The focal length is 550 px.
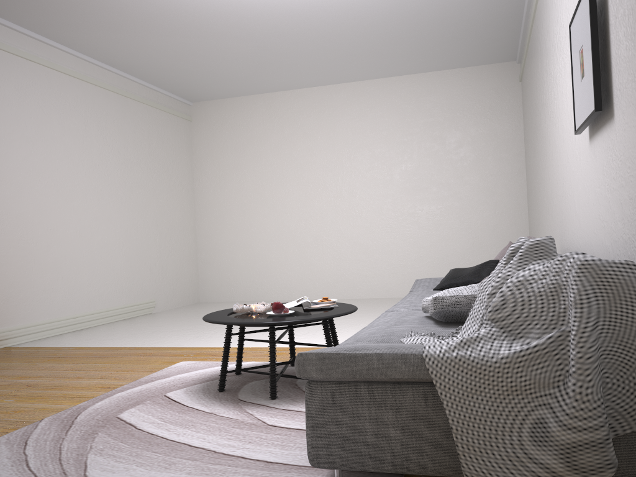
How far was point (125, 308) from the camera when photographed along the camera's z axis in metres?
7.01

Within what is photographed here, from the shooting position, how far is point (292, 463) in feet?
6.92

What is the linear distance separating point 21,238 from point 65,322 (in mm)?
1052

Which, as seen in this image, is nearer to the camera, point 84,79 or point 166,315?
point 84,79

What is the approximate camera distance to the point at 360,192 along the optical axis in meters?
8.15

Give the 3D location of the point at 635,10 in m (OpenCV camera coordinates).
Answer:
(1.02, -0.79, 1.91)

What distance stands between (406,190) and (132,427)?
590cm

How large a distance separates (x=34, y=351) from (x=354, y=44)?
15.6 ft

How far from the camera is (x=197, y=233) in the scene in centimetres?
885

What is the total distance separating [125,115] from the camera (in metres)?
7.25

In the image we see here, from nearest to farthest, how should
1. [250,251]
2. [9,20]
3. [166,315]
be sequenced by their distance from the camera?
1. [9,20]
2. [166,315]
3. [250,251]

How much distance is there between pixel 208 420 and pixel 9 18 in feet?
15.9

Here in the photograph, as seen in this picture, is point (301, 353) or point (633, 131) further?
point (633, 131)

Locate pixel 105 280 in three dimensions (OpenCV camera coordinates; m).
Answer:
(-2.86, 0.50, 6.72)

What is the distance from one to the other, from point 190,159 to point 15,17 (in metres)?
3.64

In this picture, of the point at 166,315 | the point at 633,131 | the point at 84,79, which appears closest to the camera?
the point at 633,131

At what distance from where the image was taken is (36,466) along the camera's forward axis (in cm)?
220

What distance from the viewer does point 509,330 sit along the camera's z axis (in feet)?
5.61

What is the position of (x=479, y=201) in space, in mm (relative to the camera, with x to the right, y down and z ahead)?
(1948, -526, 7701)

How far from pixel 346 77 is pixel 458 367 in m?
6.86

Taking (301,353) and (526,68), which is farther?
(526,68)

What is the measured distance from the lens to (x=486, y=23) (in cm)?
615

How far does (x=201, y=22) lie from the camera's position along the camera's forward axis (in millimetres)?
5717
